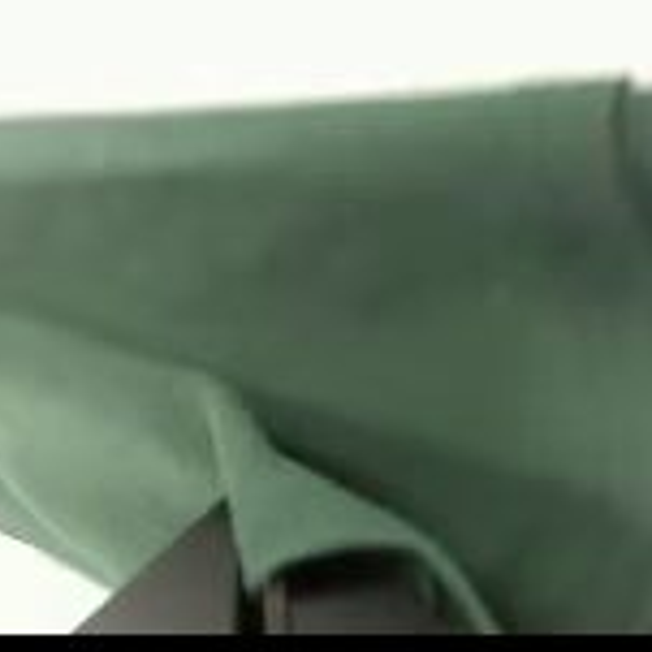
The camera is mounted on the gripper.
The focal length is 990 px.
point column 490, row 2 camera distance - 19.0 centimeters
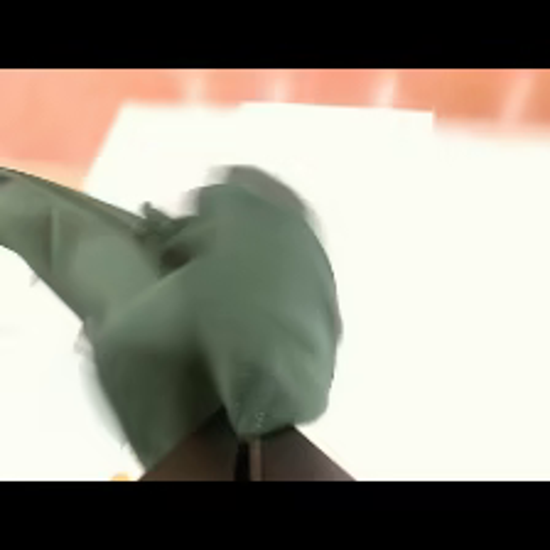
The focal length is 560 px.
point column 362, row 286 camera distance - 62.4 centimeters
